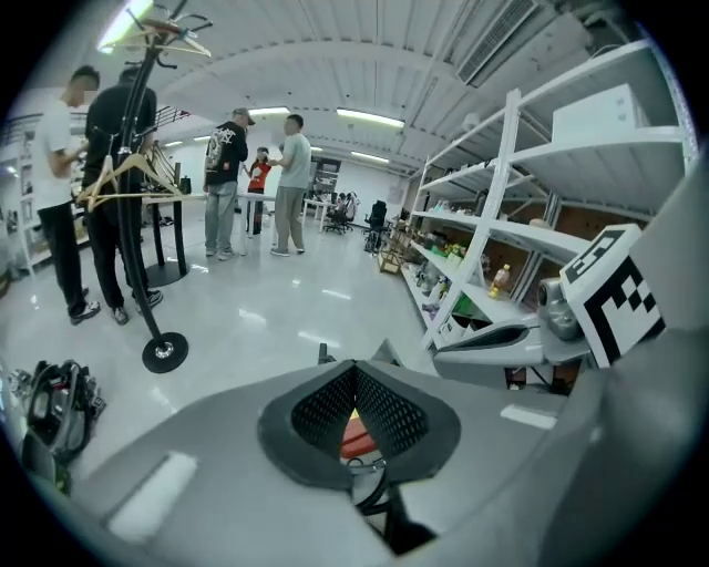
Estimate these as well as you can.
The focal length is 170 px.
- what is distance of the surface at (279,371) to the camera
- About 78.5 centimetres from the camera.
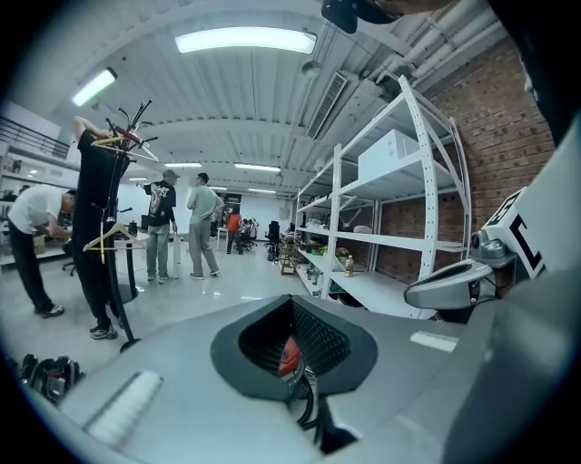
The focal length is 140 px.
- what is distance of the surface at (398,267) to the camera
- About 115.7 centimetres from the camera.
